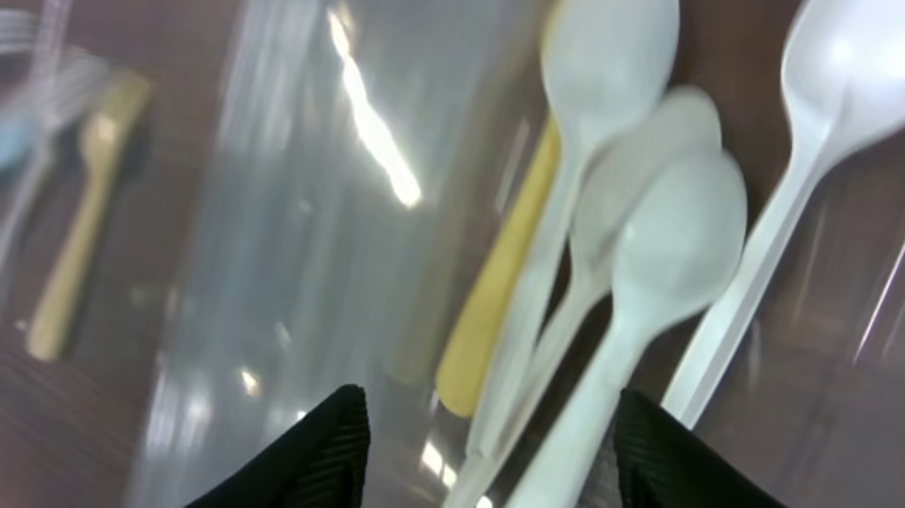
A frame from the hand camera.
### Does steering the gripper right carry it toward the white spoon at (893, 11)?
Yep

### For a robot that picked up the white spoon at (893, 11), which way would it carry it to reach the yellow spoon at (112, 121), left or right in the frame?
Left

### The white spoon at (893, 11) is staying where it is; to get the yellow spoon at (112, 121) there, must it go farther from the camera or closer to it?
Closer

